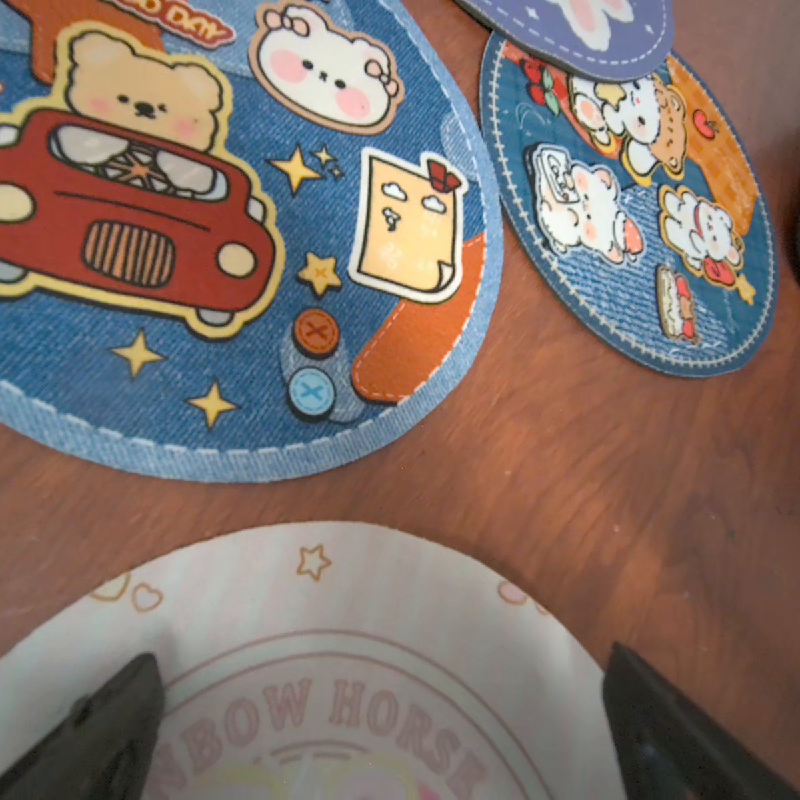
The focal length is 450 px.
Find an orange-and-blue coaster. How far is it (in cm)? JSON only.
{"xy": [633, 204], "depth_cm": 18.7}
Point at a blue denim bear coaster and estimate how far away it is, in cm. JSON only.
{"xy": [158, 212], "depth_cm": 11.3}
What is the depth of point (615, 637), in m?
0.140
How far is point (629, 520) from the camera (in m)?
0.152
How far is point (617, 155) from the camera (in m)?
0.190
